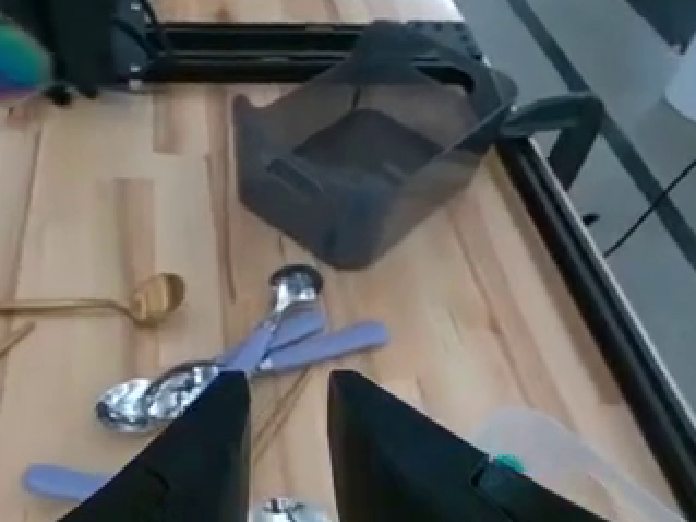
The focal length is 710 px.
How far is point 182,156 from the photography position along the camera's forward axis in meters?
0.566

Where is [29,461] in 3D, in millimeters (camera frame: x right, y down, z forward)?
(-176, 112, 368)

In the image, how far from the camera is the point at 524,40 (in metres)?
2.441

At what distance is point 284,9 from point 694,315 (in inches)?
52.83

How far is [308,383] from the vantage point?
1.448ft

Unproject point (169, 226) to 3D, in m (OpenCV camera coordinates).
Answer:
(-0.133, -0.026, 0.510)

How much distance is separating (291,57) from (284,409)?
0.366 metres

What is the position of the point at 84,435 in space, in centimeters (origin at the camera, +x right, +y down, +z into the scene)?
(-15.1, 10.0, 38.6)

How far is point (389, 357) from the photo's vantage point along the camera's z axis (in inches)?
18.40

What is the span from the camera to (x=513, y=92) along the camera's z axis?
0.560m

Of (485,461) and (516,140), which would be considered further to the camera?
(516,140)

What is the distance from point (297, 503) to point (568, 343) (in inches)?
8.96

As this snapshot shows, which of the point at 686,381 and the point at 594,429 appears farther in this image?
the point at 686,381

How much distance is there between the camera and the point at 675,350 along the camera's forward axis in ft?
5.355

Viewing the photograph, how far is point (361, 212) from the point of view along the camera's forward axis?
46.8cm

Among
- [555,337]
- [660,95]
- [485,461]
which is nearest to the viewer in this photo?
[485,461]

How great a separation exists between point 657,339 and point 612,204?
16.62 inches

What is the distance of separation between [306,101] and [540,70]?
1903 millimetres

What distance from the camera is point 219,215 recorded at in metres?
0.529

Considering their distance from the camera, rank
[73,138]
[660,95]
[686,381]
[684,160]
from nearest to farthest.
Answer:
[73,138] → [686,381] → [684,160] → [660,95]

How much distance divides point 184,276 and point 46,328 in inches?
3.92

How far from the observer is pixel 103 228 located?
1.633 ft

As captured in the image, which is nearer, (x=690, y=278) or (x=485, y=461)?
(x=485, y=461)
